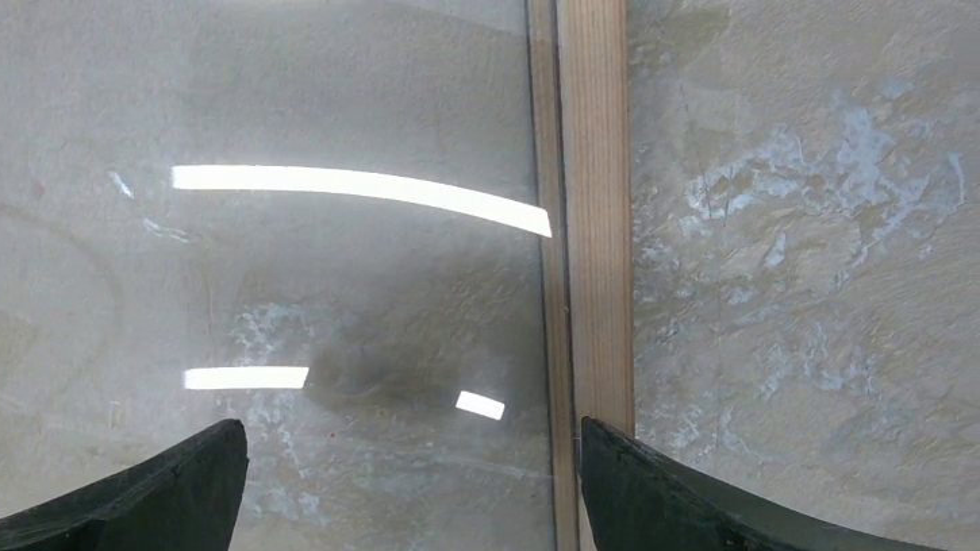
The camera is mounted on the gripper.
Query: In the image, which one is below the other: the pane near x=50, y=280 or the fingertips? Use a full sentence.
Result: In the image, the fingertips are below the pane near x=50, y=280.
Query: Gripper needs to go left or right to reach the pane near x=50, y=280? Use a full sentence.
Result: Relative to the end effector, the pane near x=50, y=280 falls on the left.
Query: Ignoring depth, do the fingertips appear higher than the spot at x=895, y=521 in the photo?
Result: Yes.
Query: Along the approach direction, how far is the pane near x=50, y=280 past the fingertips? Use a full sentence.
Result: The pane near x=50, y=280 lies ahead of the gripper tips, along the gripper axis, by 52 mm.
